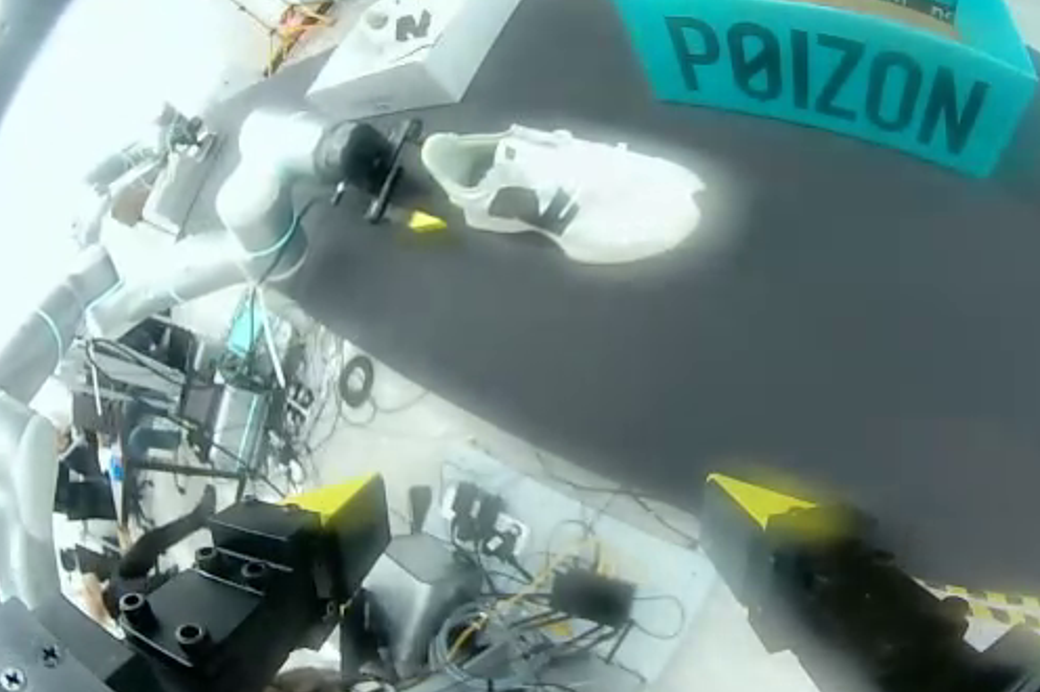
[request] To find the teal box near (883, 80) in a copy of this photo flipped top-to-bottom, should you look on the left or right?
[1] left
[2] right
[reply] 2
[request] Which way should the teal box near (883, 80) be pushed to move it toward the nearest side edge of the photo, left or right?
[1] right
[2] left
[reply] 1
